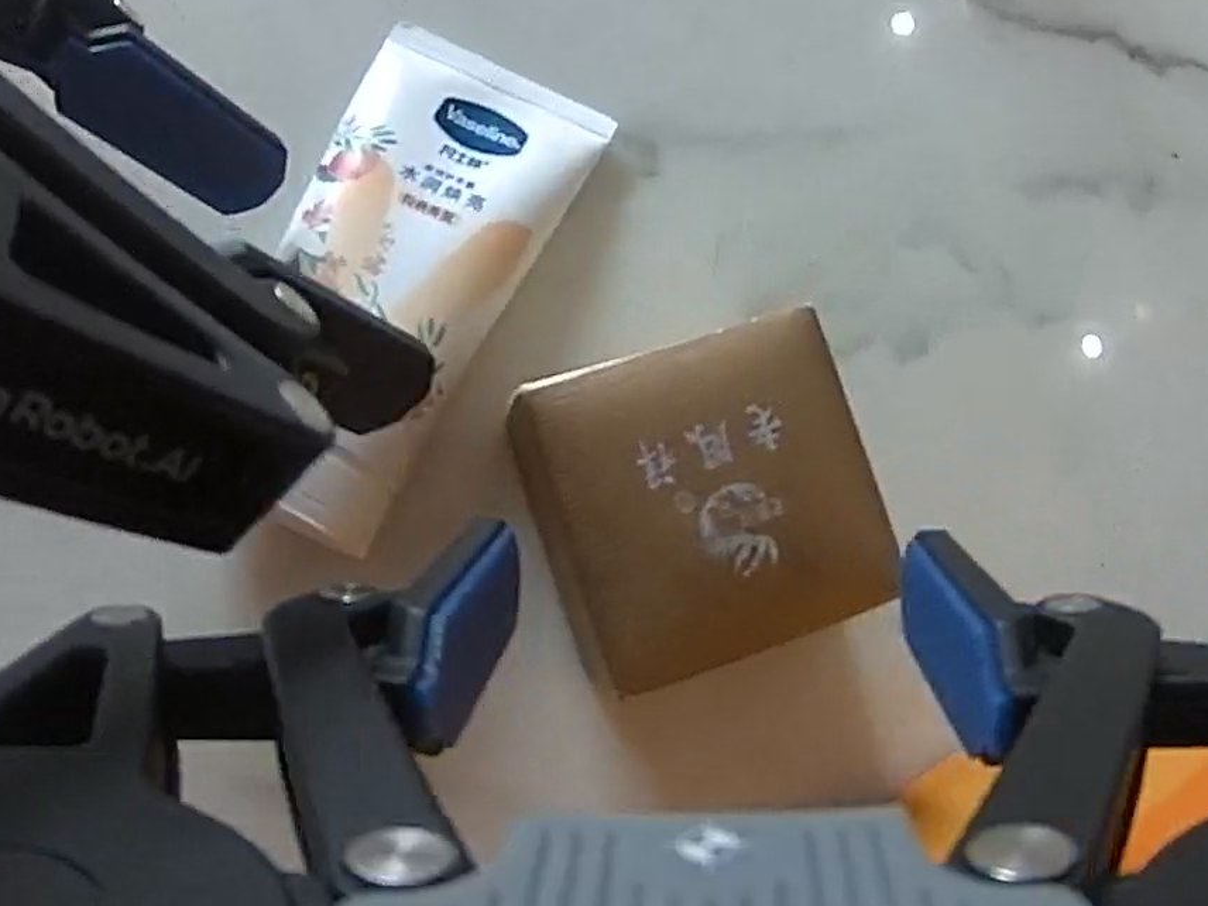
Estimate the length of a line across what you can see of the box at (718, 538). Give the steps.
True span: about 5.6 cm
Edges: (655, 352), (757, 651)
Apparent span = sqrt((757 - 655)^2 + (651 - 352)^2) = 316 px
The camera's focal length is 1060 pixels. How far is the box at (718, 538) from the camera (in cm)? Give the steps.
Depth = focal length * true span / apparent span = 1060 * 5.6 / 316 = 18.8 cm
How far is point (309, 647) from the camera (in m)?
0.084
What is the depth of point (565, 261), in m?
0.233
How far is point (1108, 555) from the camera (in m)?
0.247
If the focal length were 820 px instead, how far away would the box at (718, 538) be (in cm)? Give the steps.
Depth = focal length * true span / apparent span = 820 * 5.6 / 316 = 14.5 cm
